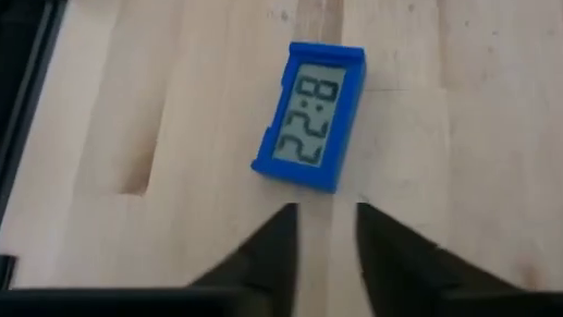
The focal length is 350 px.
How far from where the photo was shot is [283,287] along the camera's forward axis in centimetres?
7.0

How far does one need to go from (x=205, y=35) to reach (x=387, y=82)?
0.107 meters

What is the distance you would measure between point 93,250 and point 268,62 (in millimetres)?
133

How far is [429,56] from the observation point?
0.526 feet

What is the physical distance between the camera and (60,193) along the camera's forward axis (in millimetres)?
203

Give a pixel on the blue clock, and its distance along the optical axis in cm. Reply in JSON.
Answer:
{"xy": [309, 118], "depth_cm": 15.4}

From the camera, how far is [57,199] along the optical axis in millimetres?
202

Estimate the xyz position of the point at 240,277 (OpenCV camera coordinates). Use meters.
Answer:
(-0.007, 0.021, 0.062)

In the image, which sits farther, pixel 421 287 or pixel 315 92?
pixel 315 92

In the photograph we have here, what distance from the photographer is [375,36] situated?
17.1cm

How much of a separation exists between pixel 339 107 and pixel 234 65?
2.77 inches

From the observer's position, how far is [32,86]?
23.5cm

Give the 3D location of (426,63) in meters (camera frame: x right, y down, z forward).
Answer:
(0.066, -0.043, 0.160)

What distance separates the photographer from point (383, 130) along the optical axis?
0.157 m

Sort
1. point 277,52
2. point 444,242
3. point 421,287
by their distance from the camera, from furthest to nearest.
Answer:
point 277,52 → point 444,242 → point 421,287

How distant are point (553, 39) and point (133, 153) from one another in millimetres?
208

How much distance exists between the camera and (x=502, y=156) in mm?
139

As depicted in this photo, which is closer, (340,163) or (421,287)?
(421,287)
